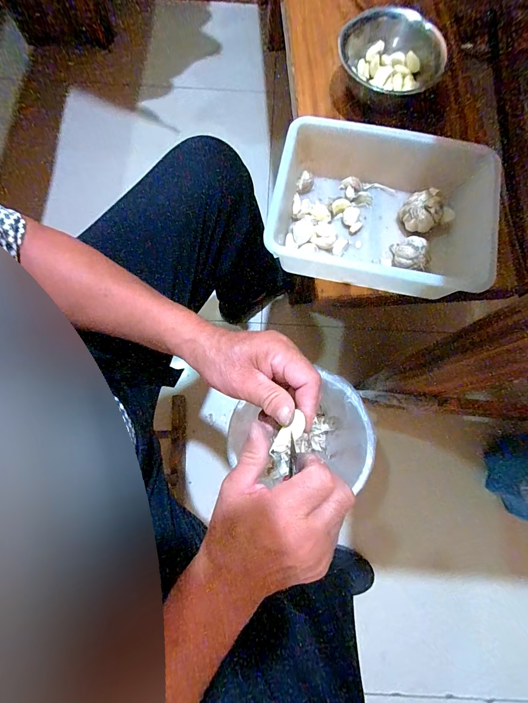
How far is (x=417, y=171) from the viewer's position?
44.3 cm

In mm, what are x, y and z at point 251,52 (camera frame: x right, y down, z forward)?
(-42, -1034, 1124)

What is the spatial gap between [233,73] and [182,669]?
1.465 metres

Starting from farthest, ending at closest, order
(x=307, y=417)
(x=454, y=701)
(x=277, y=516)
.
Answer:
(x=454, y=701)
(x=307, y=417)
(x=277, y=516)

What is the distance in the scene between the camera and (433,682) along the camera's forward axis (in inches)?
25.91

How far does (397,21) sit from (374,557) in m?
1.003

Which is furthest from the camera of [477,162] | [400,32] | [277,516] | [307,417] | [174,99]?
[174,99]

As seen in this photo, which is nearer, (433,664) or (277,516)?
(277,516)

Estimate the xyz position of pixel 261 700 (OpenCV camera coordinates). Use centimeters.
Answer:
(-0.2, 35.8, 31.6)

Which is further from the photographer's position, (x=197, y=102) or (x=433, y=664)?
(x=197, y=102)

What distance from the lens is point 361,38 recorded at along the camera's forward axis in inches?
20.26

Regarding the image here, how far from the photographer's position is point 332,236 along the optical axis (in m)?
0.445

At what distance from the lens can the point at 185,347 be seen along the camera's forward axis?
27.9 centimetres

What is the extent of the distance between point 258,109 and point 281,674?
4.680ft

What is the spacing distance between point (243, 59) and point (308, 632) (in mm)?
1544

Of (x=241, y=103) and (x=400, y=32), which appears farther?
(x=241, y=103)

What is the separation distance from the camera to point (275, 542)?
0.686 ft

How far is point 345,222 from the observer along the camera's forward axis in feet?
1.476

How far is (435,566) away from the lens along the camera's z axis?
70.0 centimetres

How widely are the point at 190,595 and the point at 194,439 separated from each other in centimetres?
56.5

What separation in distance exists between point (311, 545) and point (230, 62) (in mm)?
1461

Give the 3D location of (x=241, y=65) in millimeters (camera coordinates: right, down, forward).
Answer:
(-77, -981, 1114)

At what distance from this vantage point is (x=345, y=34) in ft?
1.642
